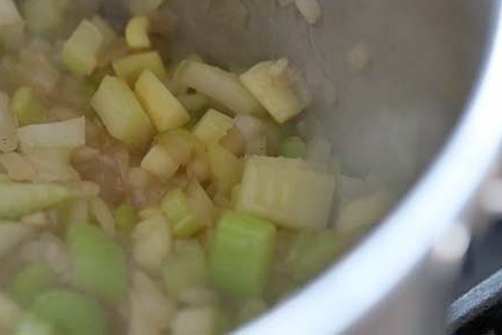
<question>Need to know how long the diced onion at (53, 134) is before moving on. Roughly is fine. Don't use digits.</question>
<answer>one centimetre</answer>
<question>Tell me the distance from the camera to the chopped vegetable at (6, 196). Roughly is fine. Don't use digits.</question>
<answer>twenty-eight centimetres</answer>
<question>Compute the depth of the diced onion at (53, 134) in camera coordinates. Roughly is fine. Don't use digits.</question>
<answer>twenty-nine centimetres</answer>
